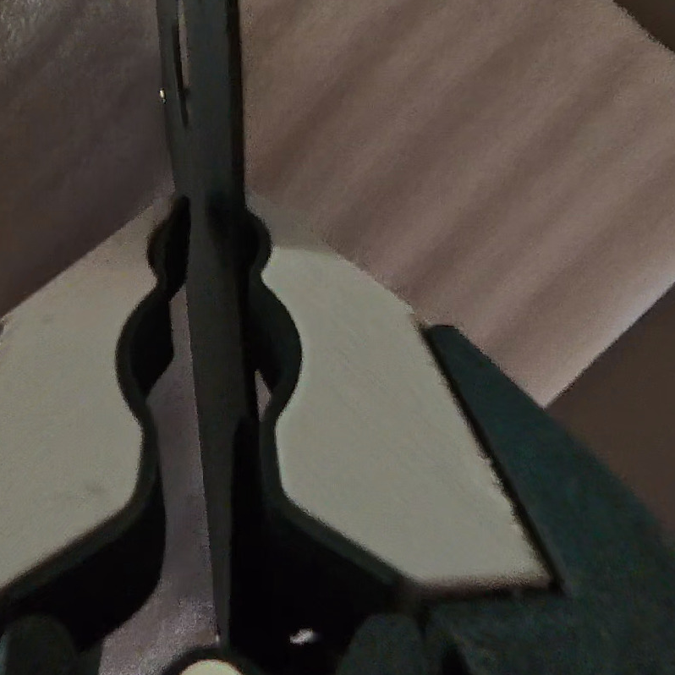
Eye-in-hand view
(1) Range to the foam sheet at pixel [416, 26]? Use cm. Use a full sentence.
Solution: In camera coordinates, the foam sheet at pixel [416, 26] has a depth of 24.3 centimetres.
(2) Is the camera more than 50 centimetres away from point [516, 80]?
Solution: no
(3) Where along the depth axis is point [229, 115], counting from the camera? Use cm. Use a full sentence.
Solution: The depth of point [229, 115] is 11.0 centimetres.
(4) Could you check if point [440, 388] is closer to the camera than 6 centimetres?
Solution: no
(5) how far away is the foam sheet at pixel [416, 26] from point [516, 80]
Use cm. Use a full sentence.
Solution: Going straight from point [516, 80] to the foam sheet at pixel [416, 26] covers 4.0 centimetres.
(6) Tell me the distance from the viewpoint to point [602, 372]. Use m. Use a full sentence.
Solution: From the viewpoint of this photo, point [602, 372] is 0.268 metres away.
